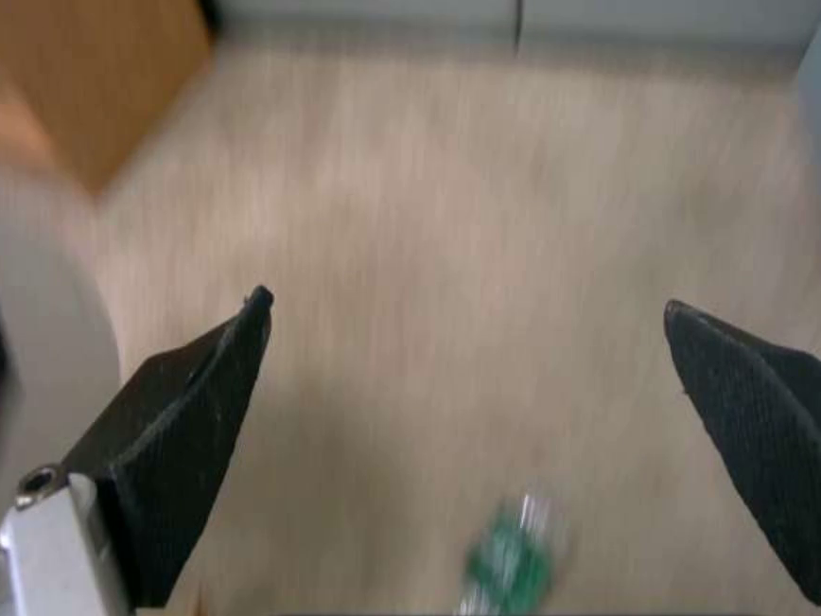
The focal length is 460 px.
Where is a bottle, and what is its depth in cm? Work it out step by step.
Position in the image: (508, 562)
Edges: (469, 550), (555, 564)
Span in the image = √((555 - 469)² + (564 - 550)²) = 87 px
True span ≈ 7.2 cm
Distance = focal length · true span / span in the image = 460 · 7.2 / 87 = 38.1 cm
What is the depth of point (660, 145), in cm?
60.3
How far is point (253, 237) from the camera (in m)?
0.573
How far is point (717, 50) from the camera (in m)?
0.692
